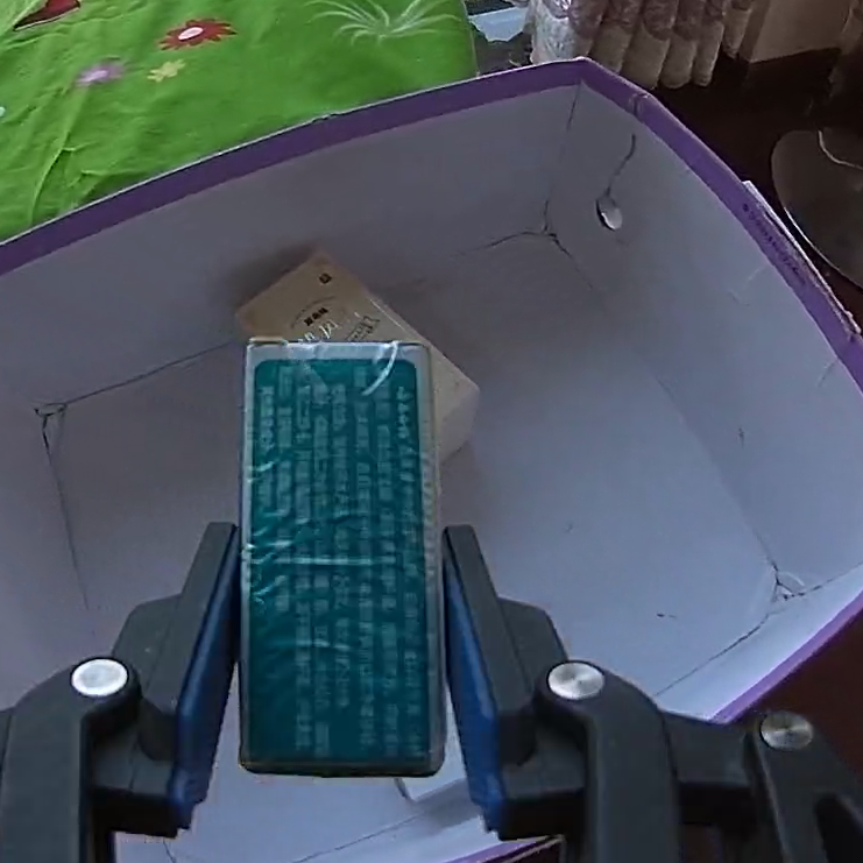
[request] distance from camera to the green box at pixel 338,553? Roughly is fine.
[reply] 10 cm
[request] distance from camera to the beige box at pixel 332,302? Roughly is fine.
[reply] 30 cm
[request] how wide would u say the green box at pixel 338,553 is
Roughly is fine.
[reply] 3 cm
